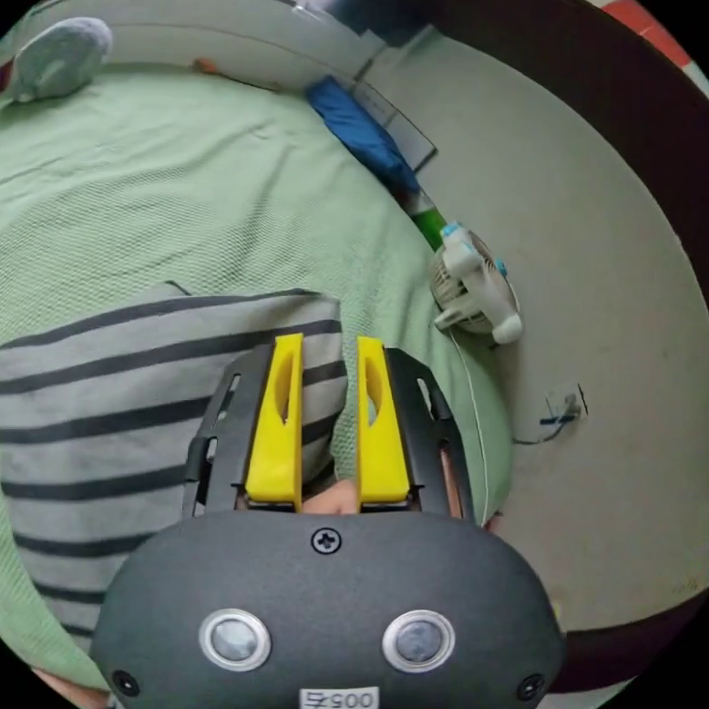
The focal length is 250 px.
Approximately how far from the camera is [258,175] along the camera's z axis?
0.379 m

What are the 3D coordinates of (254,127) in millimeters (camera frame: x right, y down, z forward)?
(-239, -567, 446)

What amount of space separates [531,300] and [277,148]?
730 millimetres

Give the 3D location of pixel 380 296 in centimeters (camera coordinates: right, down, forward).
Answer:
(4.4, -9.6, 41.3)

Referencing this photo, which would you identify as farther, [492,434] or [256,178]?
[492,434]

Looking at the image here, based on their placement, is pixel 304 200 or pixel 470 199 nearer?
pixel 304 200

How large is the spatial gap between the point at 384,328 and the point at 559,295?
0.499 m

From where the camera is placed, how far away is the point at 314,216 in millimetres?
417

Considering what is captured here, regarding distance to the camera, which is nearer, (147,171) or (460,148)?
(147,171)

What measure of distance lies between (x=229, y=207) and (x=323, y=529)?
0.415 metres

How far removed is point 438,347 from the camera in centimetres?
47.7

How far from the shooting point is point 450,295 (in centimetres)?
48.7

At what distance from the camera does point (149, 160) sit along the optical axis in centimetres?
25.8

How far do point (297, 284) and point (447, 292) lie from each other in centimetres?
31.1

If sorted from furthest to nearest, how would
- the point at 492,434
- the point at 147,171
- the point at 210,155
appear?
1. the point at 492,434
2. the point at 210,155
3. the point at 147,171

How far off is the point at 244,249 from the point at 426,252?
0.472 metres

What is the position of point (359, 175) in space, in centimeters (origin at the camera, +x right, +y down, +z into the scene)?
(2.1, -48.8, 59.2)

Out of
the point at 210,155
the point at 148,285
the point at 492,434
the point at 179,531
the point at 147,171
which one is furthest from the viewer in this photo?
the point at 492,434

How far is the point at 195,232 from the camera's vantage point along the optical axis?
0.268 meters

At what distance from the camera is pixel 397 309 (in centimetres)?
42.1

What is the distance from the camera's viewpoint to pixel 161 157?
0.899 ft

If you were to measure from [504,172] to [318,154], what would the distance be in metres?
0.511

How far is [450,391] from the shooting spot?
1.491 ft
